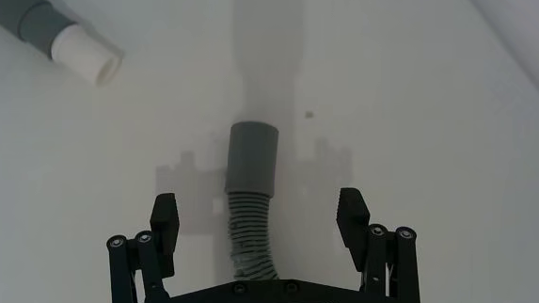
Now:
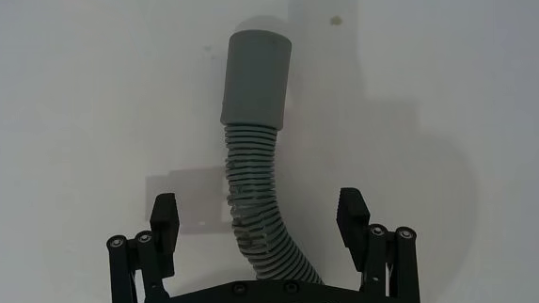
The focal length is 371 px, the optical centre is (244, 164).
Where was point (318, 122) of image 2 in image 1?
[299, 192]
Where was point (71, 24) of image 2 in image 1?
[103, 113]
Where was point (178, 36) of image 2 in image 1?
[189, 124]
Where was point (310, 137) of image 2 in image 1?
[294, 204]
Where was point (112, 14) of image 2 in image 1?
[137, 106]
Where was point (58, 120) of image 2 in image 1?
[85, 189]
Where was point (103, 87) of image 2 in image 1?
[126, 163]
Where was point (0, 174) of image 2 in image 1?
[27, 235]
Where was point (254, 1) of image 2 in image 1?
[248, 100]
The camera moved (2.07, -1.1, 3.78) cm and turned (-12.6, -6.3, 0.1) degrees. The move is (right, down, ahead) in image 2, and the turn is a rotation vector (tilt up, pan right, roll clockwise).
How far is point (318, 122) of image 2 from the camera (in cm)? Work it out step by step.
In image 1: (299, 192)
Lens distortion: small
Corrected for the turn = (299, 192) rotated by (12.6, 6.3, -0.1) degrees = (342, 109)
Shift in x = 342 − 318 = 24 px
Pixels from centre = 342 − 244 = 98 px
Depth = (focal length × move right − pixels from centre × move ahead) / shift = (371 × 2.07 − 98 × 3.78) / 24 = (767.97 − 370.44) / 24 = 397.53 / 24 = 16.6 cm
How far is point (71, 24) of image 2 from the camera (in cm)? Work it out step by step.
In image 1: (103, 113)
Lens distortion: small
Corrected for the turn = (103, 113) rotated by (12.6, 6.3, -0.1) degrees = (142, 29)
Shift in x = 142 − 71 = 71 px
Pixels from centre = 142 − 244 = -102 px
Depth = (focal length × move right − pixels from centre × move ahead) / shift = (371 × 2.07 − (-102) × 3.78) / 71 = (767.97 − (-385.56)) / 71 = 1153.53 / 71 = 16.2 cm
